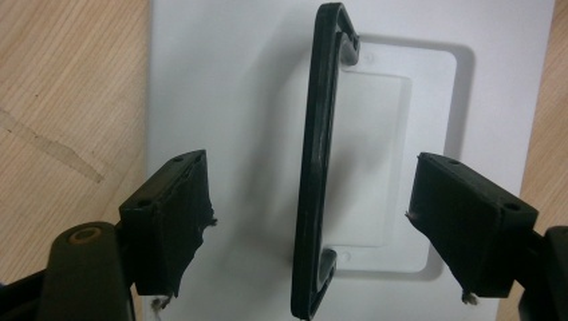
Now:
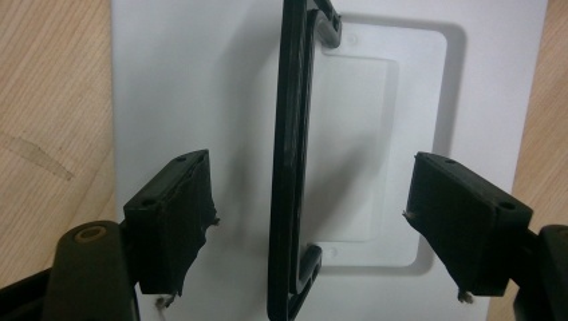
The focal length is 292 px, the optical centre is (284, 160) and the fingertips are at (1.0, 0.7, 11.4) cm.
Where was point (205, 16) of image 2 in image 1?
[235, 34]
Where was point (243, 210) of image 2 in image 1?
[259, 212]
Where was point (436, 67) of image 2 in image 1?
[446, 84]
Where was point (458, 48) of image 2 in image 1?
[467, 67]
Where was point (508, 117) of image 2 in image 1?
[514, 131]
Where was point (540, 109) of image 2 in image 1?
[545, 125]
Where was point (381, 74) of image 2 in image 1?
[395, 89]
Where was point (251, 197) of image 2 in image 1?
[269, 201]
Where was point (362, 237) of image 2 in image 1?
[374, 242]
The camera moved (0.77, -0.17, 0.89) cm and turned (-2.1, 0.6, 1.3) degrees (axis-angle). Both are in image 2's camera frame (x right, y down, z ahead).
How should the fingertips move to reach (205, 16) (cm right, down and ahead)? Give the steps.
Match in image 1: (235, 34)
Lens distortion: small
With the camera's turn undone = (235, 34) rotated by (2.1, -0.6, -1.3) degrees = (228, 22)
Shift in x = 228 - 205 = 23 px
Pixels from centre = 228 - 284 = -56 px
Depth = (focal length * move right - pixels from centre * move ahead) / shift = (292 * 0.77 - (-56) * 0.89) / 23 = (224.84 - (-49.84)) / 23 = 274.68 / 23 = 11.9 cm
Right of the camera = (x - centre x) * depth / focal length = (205 - 284) * 11.9 / 292 = -3.2 cm
Down from the camera = (y - centre y) * depth / focal length = (16 - 160) * 11.9 / 292 = -5.9 cm
Offset = (right, down, depth) - fingertips = (-3.2, -5.9, 11.9) - (1.0, 0.7, 11.4) = (-4.2, -6.6, 0.5) cm
Between the fingers? no
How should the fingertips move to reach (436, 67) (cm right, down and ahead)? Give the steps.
Match in image 1: (446, 84)
Lens distortion: small
With the camera's turn undone = (446, 84) rotated by (2.1, -0.6, -1.3) degrees = (442, 69)
Shift in x = 442 - 436 = 6 px, too small to triangulate
Depth ≈ 13.8 cm
Right of the camera = (x - centre x) * depth / focal length = (436 - 284) * 13.8 / 292 = 7.2 cm
Down from the camera = (y - centre y) * depth / focal length = (67 - 160) * 13.8 / 292 = -4.4 cm
Offset = (right, down, depth) - fingertips = (7.2, -4.4, 13.8) - (1.0, 0.7, 11.4) = (6.2, -5.1, 2.4) cm
Between the fingers? no
